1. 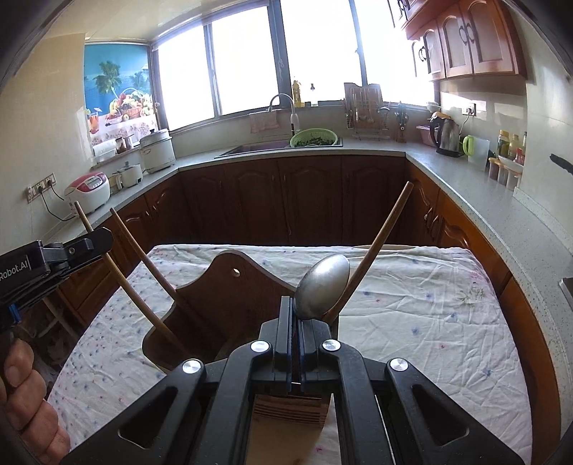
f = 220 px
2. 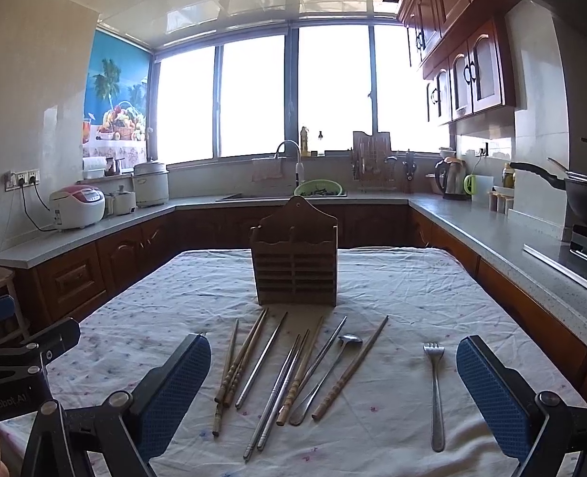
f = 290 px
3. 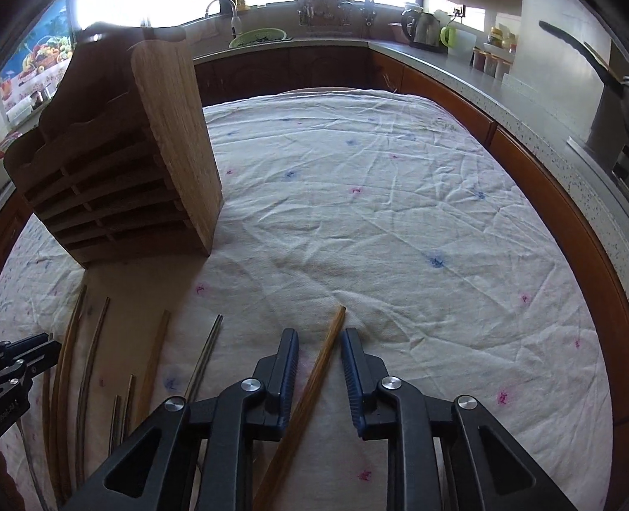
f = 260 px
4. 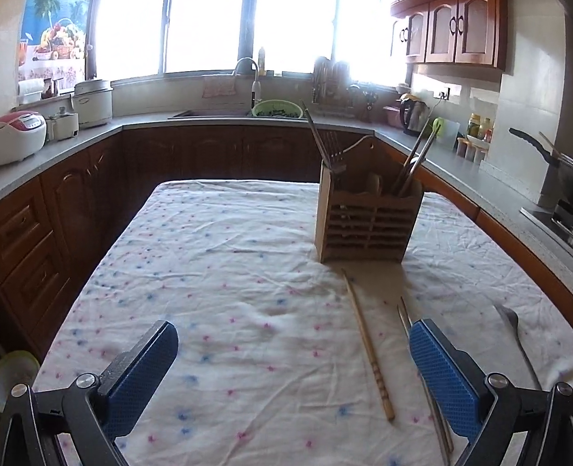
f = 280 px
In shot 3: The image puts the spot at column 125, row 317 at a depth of 131 millimeters.
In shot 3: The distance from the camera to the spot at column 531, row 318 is 118 millimeters.
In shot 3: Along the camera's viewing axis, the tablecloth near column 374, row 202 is 183 millimeters out.
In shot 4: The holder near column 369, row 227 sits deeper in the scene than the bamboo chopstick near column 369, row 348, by 120 millimeters.
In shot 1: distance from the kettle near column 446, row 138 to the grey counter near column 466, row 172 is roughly 393 millimeters
